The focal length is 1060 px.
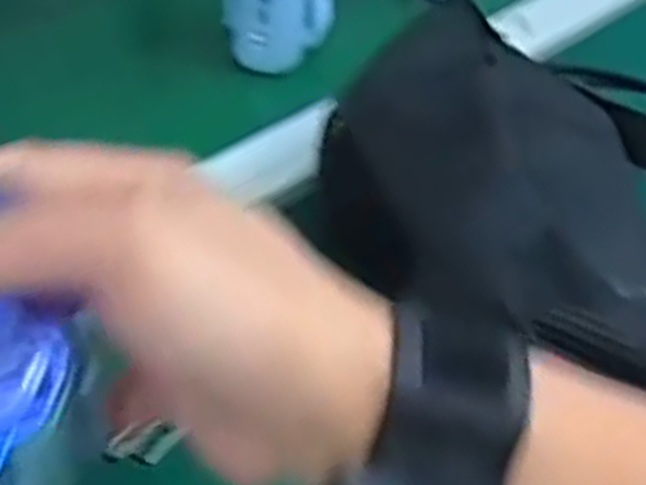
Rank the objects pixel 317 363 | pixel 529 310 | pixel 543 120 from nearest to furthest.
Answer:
pixel 317 363, pixel 529 310, pixel 543 120

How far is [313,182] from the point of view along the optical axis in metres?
0.482

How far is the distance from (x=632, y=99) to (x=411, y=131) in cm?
15.7

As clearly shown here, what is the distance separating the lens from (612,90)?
0.525 m

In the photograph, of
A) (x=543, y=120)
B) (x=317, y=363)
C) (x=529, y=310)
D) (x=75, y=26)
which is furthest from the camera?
(x=75, y=26)

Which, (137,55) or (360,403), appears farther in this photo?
(137,55)

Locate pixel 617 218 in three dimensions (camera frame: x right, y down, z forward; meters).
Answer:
(0.117, -0.010, 0.426)

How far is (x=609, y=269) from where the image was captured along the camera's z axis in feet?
1.285

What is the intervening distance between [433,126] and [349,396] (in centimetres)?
19.5

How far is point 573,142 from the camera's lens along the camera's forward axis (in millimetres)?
454

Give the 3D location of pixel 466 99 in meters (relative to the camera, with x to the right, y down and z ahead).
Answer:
(0.059, -0.059, 0.439)

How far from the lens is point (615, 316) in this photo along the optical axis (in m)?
0.369

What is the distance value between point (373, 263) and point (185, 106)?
58.5 centimetres

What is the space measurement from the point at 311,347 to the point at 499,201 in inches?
6.81

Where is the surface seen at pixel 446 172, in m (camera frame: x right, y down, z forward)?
(0.047, -0.027, 0.407)

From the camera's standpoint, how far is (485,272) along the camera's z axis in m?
0.380

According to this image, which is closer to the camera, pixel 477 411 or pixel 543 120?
pixel 477 411

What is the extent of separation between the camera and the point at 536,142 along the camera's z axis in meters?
0.438

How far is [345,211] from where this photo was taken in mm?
480

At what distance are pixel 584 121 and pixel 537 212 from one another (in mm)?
87

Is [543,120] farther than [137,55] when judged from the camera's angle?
No

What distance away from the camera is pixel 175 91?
1012 mm

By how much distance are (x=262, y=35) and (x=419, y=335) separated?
0.365m
